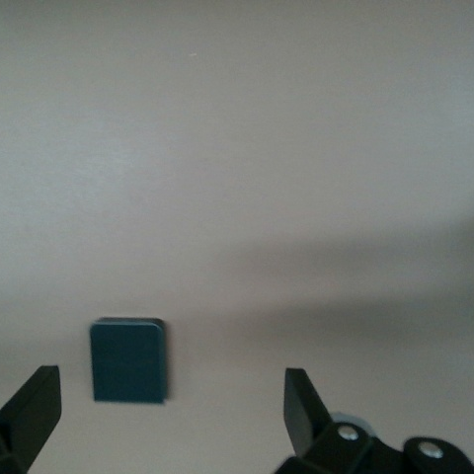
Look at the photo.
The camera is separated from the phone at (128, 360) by 37 centimeters.
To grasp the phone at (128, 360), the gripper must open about 7 centimeters.
